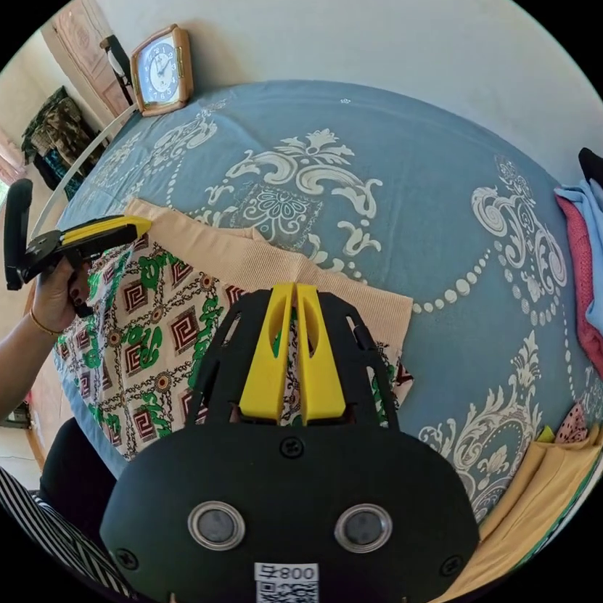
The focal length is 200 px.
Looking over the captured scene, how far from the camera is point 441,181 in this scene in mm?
260

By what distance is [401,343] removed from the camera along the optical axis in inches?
8.14

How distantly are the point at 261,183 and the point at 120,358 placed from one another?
14.52 inches

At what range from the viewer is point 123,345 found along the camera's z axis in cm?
24.5

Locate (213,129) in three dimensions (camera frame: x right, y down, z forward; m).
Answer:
(-0.228, -0.448, 0.386)

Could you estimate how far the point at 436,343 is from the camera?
204mm

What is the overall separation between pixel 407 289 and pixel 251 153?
0.372 m

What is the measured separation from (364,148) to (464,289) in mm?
288

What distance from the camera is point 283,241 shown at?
0.878 ft

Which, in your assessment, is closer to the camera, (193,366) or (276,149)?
(193,366)

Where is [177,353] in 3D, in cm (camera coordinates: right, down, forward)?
(-16.3, 7.0, 23.4)

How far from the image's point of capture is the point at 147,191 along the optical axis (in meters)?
0.358

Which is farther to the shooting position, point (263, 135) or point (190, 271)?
point (263, 135)

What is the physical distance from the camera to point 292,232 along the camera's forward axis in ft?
0.887

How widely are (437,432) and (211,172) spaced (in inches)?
21.66

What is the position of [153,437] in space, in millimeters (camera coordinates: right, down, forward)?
(-195, 185, 193)

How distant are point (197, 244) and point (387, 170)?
327mm

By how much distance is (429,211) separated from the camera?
249mm

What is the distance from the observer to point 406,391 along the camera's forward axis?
7.39 inches

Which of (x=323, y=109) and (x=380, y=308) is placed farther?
(x=323, y=109)

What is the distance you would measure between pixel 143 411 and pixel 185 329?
0.142 meters
